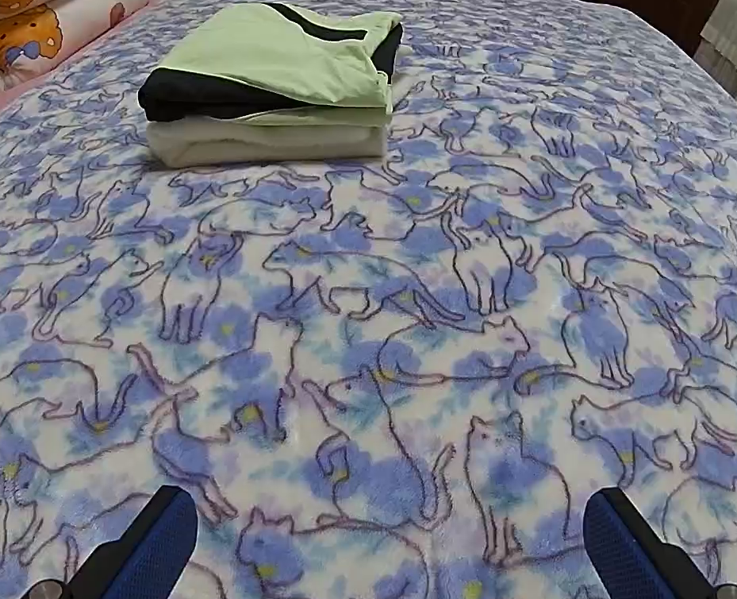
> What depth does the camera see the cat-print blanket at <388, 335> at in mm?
357 mm, roughly.
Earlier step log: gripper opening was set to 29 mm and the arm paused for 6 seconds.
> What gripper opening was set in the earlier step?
The gripper opening was set to 29 mm.
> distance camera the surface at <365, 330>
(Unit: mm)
Close to 358 mm.
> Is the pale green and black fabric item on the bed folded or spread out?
Folded
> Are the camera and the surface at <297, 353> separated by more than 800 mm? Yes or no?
no
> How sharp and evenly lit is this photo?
The photo is slightly soft and grainy, with fairly even indoor lighting.
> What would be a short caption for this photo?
Gripper facing a stack of cloth on a bed
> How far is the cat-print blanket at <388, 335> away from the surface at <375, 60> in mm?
Estimated: 332 mm.
